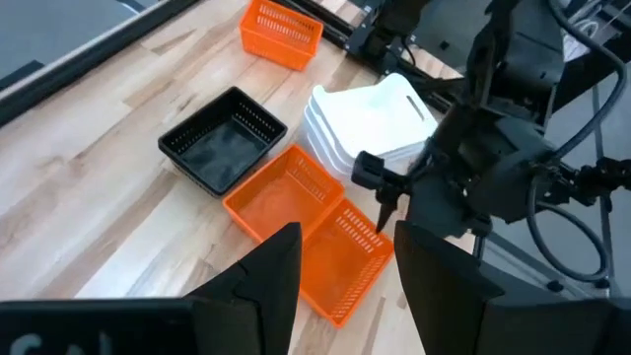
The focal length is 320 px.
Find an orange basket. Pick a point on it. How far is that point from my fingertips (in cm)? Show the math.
Where the fingertips would meet: pixel (348, 236), depth ≈ 11.0 cm
Orange basket: pixel (292, 192), depth ≈ 53.2 cm
Ahead = object depth - fingertip depth = 53.2 - 11.0 = 42.2 cm
Right of the fingertips ≈ -5.4 cm
Down from the fingertips ≈ 0.1 cm
Distance = √(ahead² + right² + down²) = √(42.2² + (-5.4)² + 0.1²) = 42.5 cm
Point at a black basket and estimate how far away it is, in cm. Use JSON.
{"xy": [218, 143], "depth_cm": 52.2}
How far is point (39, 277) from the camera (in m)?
0.368
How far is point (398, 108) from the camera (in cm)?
55.8
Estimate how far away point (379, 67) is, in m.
0.740
